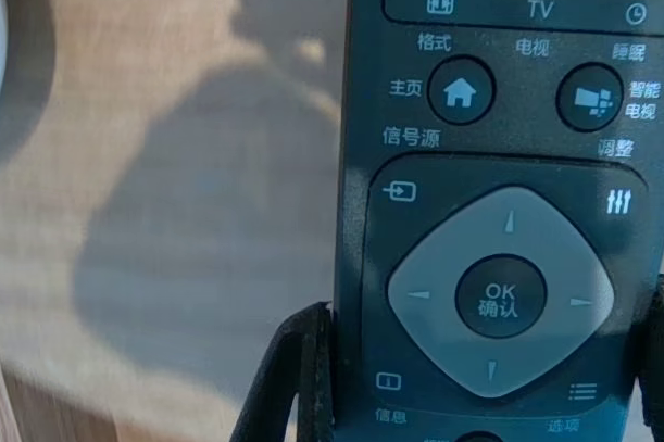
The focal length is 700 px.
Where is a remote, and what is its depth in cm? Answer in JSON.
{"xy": [529, 12], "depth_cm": 9.0}
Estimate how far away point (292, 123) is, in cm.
16.5
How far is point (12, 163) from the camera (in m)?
0.183
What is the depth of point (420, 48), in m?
0.093
